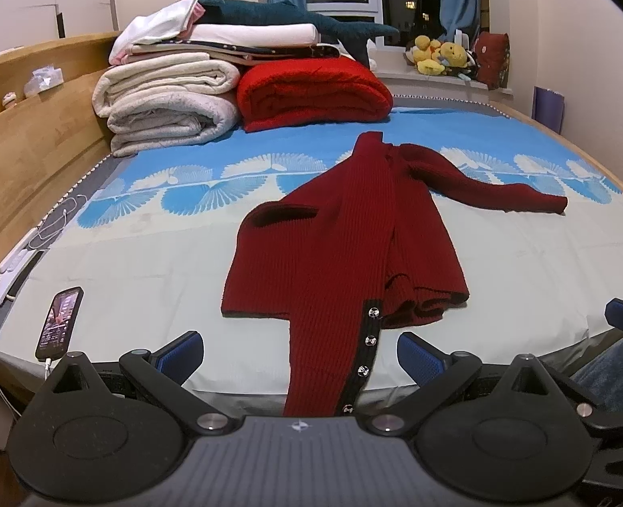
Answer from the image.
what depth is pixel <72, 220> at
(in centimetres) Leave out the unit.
63.0
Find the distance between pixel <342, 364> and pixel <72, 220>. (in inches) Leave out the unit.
31.4
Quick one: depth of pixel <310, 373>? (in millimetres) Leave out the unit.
304
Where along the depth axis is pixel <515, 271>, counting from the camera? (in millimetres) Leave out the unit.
405
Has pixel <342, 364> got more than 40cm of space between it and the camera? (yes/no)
No
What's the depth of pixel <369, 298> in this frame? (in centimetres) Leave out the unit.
34.8
